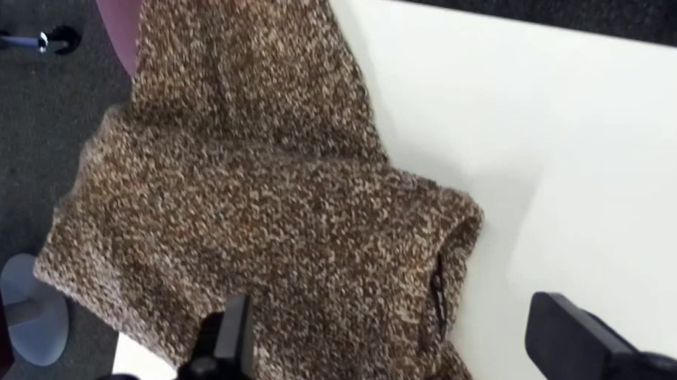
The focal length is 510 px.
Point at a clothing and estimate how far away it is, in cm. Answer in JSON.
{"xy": [241, 196], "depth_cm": 36.5}
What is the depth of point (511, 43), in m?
0.331
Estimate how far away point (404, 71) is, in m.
0.368
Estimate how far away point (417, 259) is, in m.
0.330
